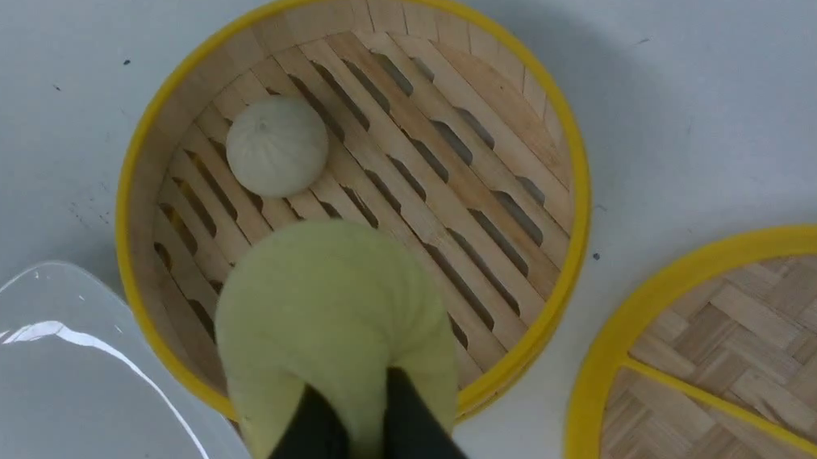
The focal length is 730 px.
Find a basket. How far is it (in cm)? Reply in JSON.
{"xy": [456, 168], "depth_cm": 36.9}
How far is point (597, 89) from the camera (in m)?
0.396
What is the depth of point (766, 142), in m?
0.367
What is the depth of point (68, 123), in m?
0.463
